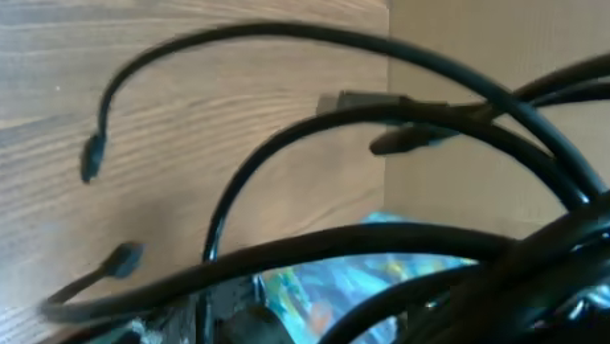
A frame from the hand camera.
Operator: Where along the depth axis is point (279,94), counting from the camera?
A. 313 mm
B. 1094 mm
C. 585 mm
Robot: C. 585 mm
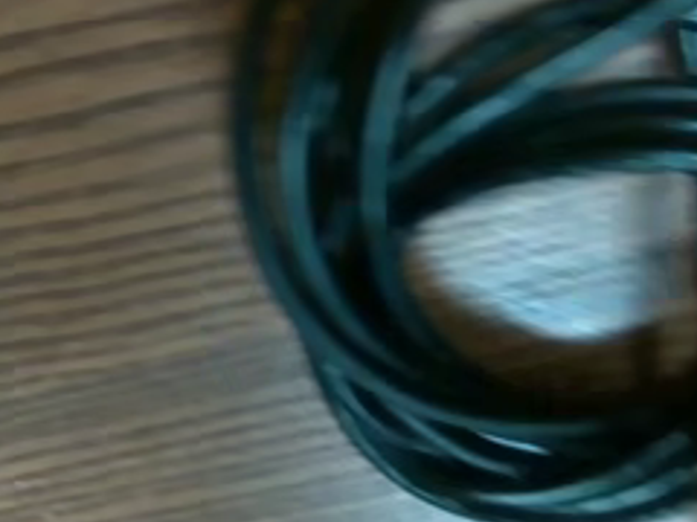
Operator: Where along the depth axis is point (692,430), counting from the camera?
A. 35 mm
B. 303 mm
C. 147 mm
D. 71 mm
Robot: C. 147 mm
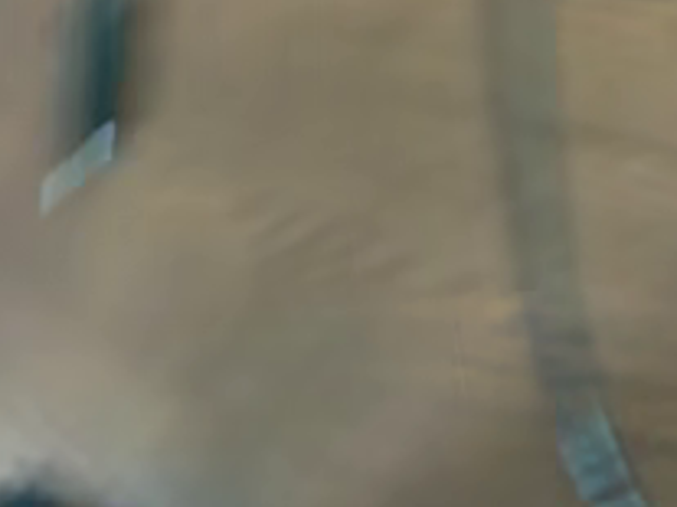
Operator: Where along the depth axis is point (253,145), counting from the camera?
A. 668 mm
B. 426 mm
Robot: A. 668 mm
